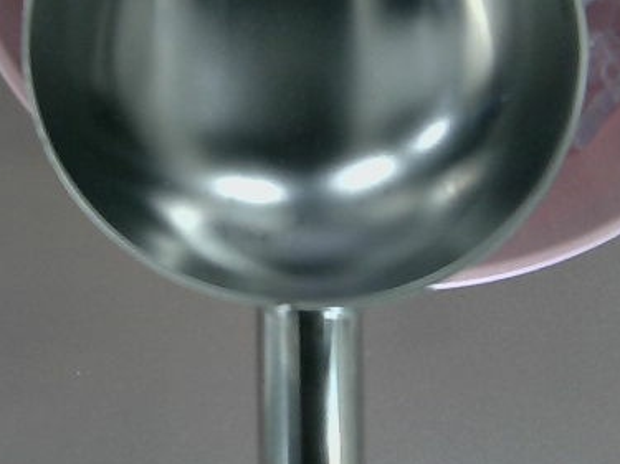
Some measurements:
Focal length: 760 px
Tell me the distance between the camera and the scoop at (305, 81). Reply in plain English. In camera coordinates, the scoop at (305, 81) has a depth of 14.3 cm.
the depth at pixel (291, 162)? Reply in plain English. Pixel (291, 162) lies at roughly 14.1 cm from the camera.
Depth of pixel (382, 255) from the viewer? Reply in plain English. Pixel (382, 255) lies at roughly 13.4 cm from the camera.
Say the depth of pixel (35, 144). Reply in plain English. Seen from the camera, pixel (35, 144) lies at a depth of 24.9 cm.
